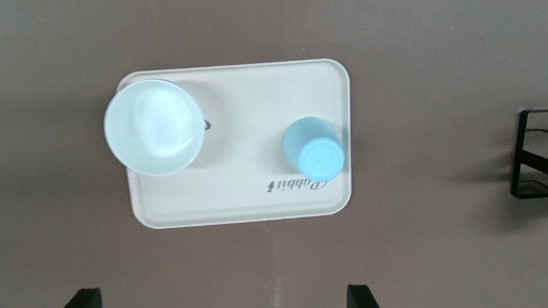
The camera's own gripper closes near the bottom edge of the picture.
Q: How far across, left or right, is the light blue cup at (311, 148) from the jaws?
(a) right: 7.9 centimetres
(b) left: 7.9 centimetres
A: a
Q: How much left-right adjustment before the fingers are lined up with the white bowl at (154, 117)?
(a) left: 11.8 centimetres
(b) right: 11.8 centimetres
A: a
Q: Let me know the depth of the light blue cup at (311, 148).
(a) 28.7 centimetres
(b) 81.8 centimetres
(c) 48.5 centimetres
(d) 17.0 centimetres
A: c
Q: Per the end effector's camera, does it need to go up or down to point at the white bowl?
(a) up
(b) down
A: a
